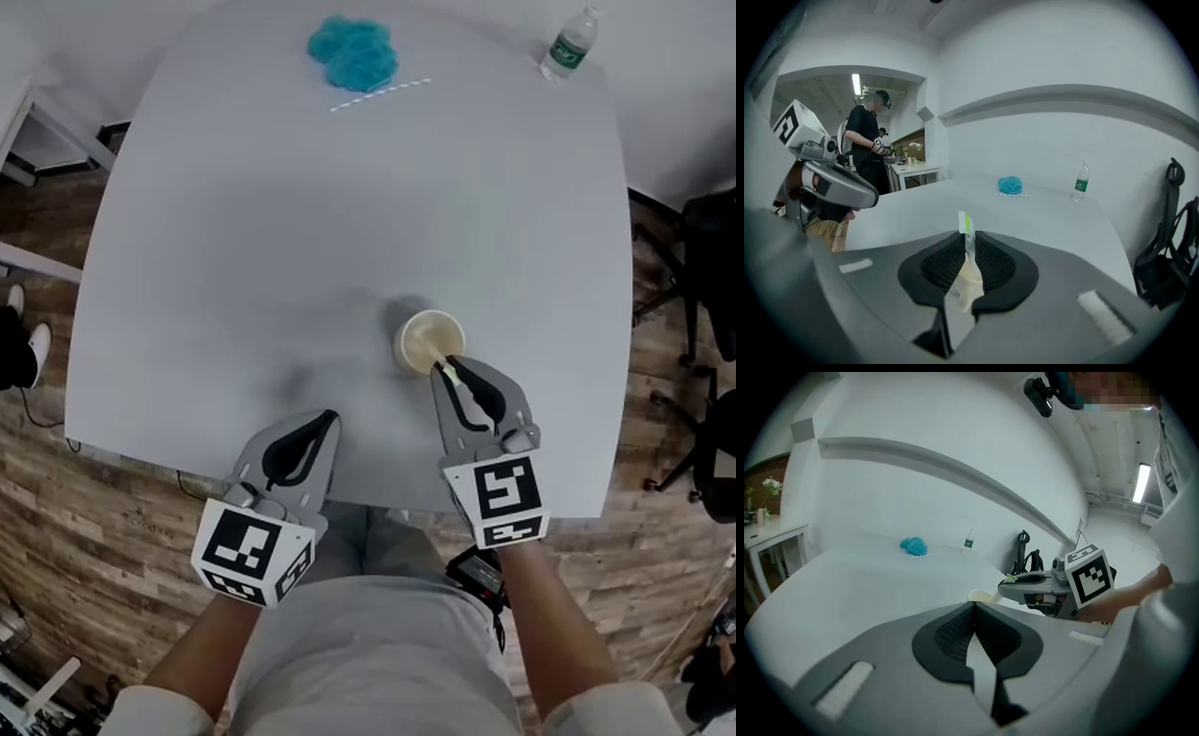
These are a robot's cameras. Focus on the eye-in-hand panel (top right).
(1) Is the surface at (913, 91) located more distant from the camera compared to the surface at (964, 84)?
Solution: Yes
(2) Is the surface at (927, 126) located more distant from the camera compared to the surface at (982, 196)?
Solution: Yes
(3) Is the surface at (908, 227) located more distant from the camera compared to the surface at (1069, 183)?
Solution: No
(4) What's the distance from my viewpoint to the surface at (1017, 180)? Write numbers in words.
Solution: Six hundred six millimetres
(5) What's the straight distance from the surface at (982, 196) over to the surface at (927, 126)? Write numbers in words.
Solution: One thousand five hundred sixty-five millimetres
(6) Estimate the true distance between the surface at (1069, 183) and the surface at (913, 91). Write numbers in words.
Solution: Three thousand four hundred seventeen millimetres
